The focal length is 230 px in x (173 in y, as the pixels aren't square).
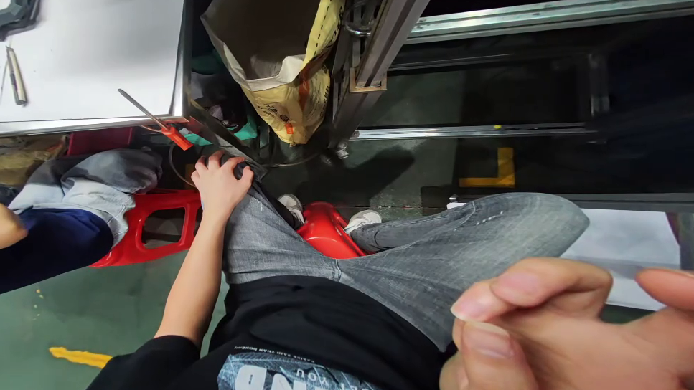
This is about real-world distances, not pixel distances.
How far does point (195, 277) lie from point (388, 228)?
481 mm

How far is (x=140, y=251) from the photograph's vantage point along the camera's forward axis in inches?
23.44

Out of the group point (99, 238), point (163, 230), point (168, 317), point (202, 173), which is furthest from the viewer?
point (163, 230)

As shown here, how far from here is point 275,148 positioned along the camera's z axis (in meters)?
0.994

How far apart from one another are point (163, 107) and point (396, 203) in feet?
3.279

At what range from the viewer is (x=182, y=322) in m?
0.258

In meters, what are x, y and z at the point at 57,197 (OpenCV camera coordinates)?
(-0.794, 0.018, 0.404)

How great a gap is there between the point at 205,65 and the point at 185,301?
3.229 feet

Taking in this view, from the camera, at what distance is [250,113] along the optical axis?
2.412 ft

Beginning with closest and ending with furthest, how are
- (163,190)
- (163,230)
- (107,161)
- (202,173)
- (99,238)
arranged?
(202,173) < (99,238) < (107,161) < (163,190) < (163,230)

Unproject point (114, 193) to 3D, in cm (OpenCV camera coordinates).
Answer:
(-61.4, 0.0, 44.7)

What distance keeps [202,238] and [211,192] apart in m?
0.103

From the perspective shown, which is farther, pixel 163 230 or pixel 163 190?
pixel 163 230

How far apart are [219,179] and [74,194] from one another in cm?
48.1

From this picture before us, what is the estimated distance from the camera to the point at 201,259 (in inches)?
12.30

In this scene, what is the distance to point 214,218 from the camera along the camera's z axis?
33.1 cm

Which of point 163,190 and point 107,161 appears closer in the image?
point 107,161

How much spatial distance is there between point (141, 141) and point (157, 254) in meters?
0.763

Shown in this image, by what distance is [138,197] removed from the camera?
2.326ft

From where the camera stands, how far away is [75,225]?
0.364m

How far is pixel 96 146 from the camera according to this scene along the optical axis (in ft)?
1.937

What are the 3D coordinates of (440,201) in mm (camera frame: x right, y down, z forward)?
(354, 32, 1153)
